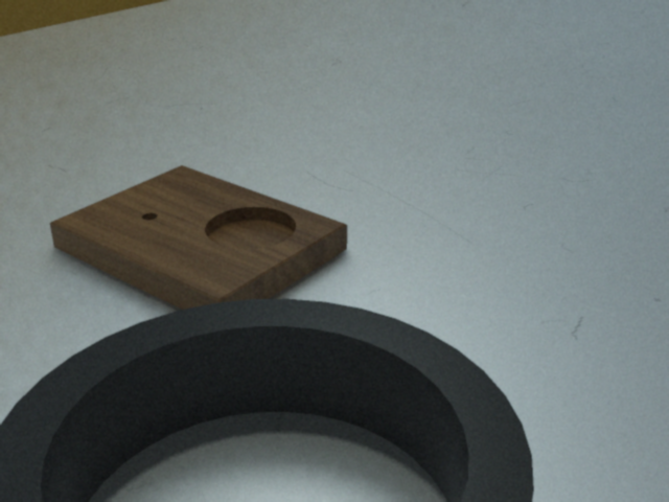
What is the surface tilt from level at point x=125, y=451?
approx. 90 degrees

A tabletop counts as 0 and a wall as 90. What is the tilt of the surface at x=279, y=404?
approx. 90 degrees

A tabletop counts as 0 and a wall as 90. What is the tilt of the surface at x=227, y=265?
approx. 0 degrees

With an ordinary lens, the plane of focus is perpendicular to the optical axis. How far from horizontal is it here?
approx. 61 degrees

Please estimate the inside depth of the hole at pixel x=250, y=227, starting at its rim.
approx. 0.5 centimetres

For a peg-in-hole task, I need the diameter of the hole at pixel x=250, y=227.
approx. 2.7 centimetres

